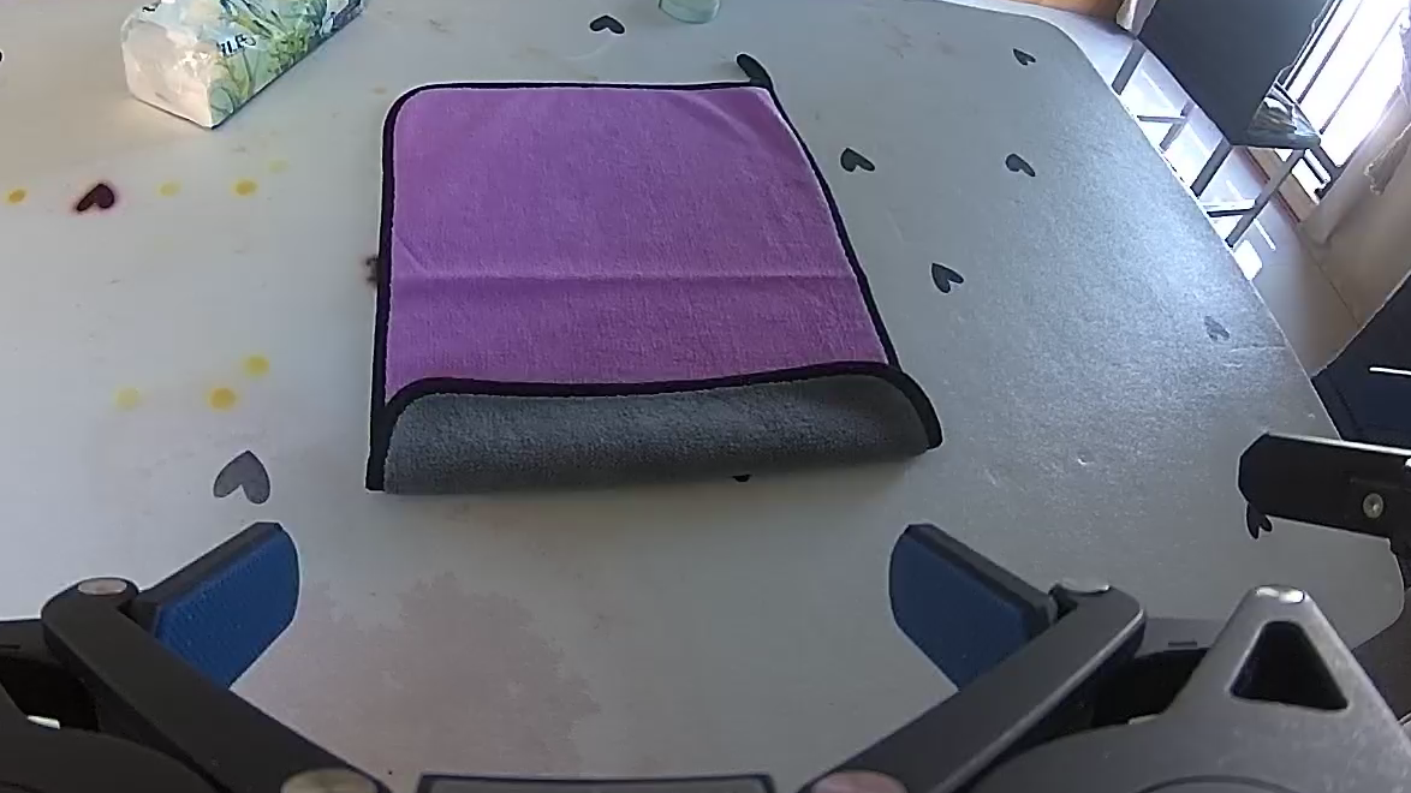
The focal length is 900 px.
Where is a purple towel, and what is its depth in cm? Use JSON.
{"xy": [599, 262], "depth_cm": 51.3}
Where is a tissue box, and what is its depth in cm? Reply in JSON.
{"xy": [206, 51], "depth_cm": 50.4}
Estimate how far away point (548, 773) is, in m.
0.341
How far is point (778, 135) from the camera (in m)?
0.614
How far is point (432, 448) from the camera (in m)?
0.406
